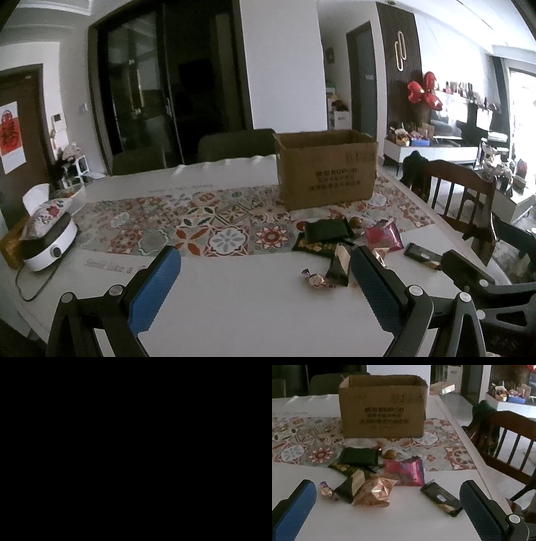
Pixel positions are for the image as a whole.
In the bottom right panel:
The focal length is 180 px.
Q1. Does the box near [382, 406] stretch wider than 4.6 inches? Reply YES or NO.
A1. YES

Q2. How much distance separates the camera from the dark bar near [441, 500]? Don't use digits.
A2. eleven inches

Q3. For this image, determine the depth of the box near [382, 406]. Don't use digits.
A3. eighteen inches

Q4. Determine the distance from the box near [382, 406] to the dark bar near [441, 500]. Don't use digits.
A4. eleven inches

